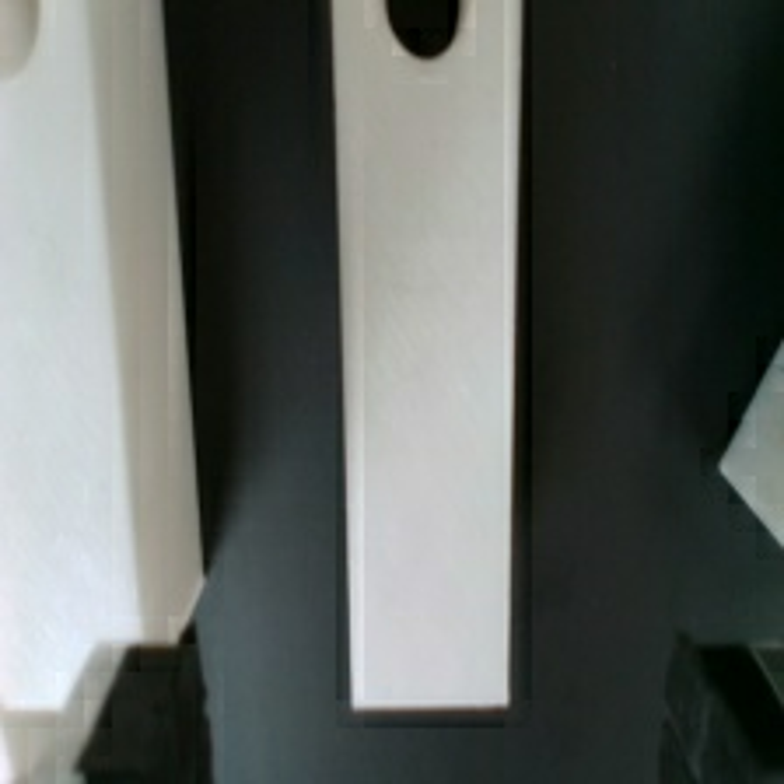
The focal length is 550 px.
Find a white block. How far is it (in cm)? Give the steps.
Location: (428, 155)
Edges: (344, 355), (512, 355)
Size in the image = 512 - 344 = 168 px
True size ~ 2.9 cm
Depth = focal length * true size / size in the image = 550 * 2.9 / 168 = 9.5 cm
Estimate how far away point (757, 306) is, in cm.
12.4
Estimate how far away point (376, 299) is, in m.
0.095
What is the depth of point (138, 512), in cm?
10.7
